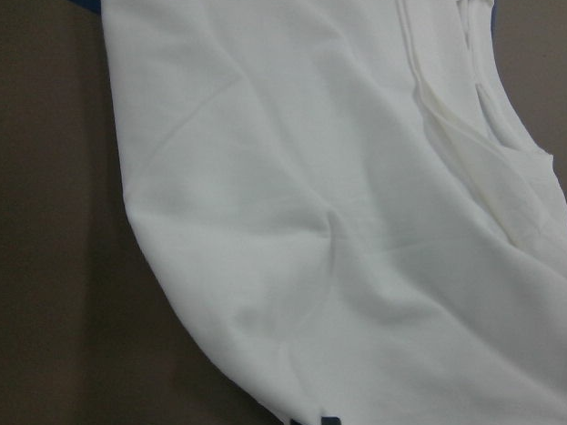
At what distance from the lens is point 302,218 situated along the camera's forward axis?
22.1cm

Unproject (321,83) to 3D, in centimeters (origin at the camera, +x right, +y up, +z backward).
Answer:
(2.3, 7.8, -25.7)

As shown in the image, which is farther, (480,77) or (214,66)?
(480,77)

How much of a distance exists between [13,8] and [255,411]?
240 millimetres

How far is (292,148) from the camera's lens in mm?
235

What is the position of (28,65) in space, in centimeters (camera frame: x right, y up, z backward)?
(-12.7, 7.3, -21.1)

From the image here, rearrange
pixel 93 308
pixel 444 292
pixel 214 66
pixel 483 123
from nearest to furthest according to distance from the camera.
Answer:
pixel 93 308 < pixel 214 66 < pixel 444 292 < pixel 483 123

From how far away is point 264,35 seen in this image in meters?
0.25

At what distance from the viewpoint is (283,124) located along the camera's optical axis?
0.24 m

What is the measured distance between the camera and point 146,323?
207mm

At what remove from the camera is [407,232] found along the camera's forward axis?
0.822ft

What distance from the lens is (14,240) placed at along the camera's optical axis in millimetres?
192

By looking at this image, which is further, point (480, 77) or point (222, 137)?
point (480, 77)

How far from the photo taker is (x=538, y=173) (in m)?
0.33

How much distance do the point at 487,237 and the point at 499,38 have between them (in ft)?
0.73

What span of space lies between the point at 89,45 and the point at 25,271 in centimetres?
12.1

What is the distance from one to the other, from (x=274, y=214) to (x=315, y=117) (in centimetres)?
7.0

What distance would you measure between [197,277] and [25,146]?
0.349 feet

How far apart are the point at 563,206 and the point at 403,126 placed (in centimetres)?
17.7

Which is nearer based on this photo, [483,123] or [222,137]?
[222,137]

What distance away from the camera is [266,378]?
17.7 cm

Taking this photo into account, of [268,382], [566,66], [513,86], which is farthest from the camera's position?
[566,66]

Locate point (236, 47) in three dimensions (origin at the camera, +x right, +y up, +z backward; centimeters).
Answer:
(-2.6, 9.1, -23.5)
